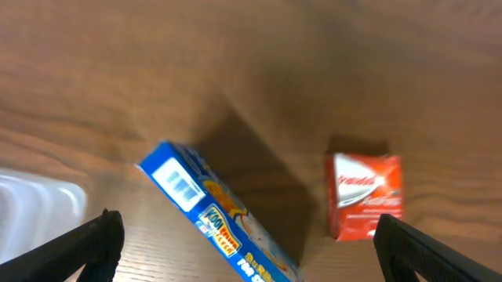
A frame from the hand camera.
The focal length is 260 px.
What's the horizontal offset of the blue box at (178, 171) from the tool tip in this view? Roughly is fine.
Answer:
Left 5 centimetres.
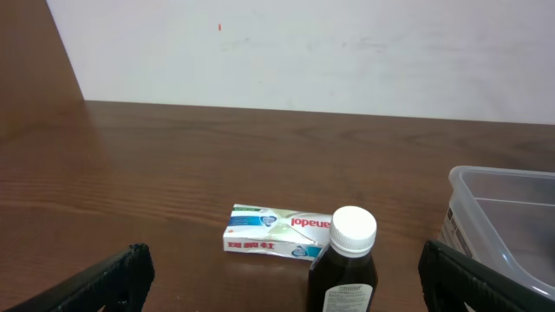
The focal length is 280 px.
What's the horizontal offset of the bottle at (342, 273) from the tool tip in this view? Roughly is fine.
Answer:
Right 4 centimetres.
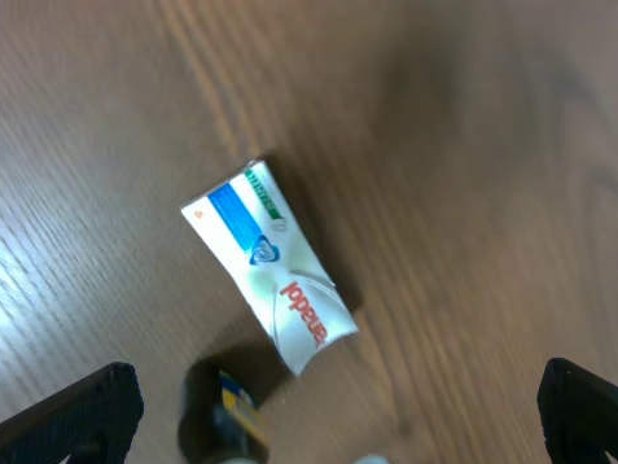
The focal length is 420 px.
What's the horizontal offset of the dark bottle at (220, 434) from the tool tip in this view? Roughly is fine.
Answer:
Left 5 centimetres.
